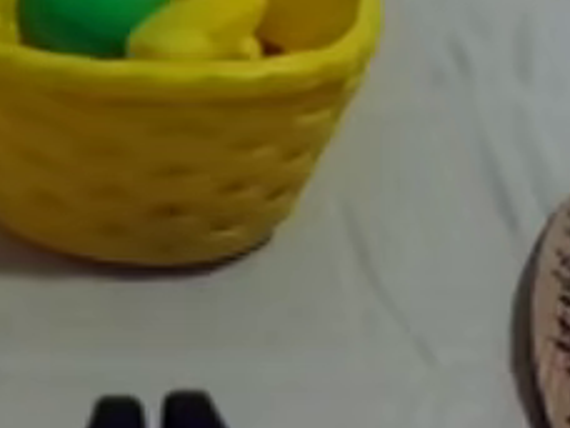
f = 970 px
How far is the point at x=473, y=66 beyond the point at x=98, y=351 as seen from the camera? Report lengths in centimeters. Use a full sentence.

The extra depth of the point at x=473, y=66 over the point at x=98, y=351 is 16.8 cm.

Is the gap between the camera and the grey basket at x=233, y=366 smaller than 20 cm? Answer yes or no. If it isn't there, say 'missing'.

missing

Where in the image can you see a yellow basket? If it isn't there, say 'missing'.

x=143, y=156

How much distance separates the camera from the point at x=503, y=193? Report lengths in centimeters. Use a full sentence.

The point at x=503, y=193 is at a depth of 44.8 cm.

